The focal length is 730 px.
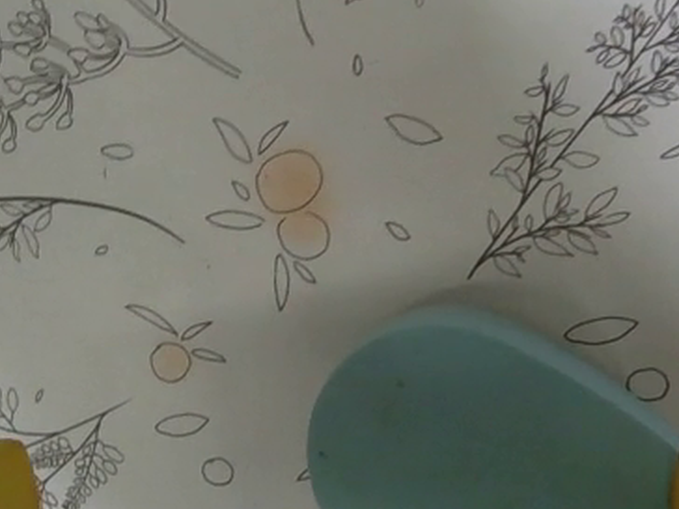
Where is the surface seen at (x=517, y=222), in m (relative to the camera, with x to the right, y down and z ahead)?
(0.030, -0.005, 0.121)

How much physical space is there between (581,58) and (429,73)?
2.5cm

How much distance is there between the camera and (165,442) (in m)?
0.145

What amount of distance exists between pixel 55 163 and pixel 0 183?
1.4cm

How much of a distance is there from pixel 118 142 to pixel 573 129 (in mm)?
84

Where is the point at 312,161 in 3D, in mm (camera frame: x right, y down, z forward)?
(-5, -17, 129)

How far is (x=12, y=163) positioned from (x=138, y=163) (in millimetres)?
29

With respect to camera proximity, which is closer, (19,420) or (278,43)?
(278,43)

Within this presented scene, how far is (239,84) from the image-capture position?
131mm

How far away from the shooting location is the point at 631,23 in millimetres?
112

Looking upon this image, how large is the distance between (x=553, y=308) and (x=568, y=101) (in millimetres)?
34

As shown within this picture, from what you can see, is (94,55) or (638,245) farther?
(94,55)

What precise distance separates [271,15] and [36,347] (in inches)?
3.24

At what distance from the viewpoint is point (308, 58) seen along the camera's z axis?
127mm

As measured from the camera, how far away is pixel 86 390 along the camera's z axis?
0.486 ft

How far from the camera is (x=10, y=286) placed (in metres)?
0.150

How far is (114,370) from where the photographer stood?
0.478 feet

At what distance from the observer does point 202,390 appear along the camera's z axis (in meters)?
0.141

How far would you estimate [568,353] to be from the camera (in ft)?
0.394

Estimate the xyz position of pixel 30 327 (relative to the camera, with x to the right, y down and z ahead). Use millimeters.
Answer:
(-63, 15, 150)
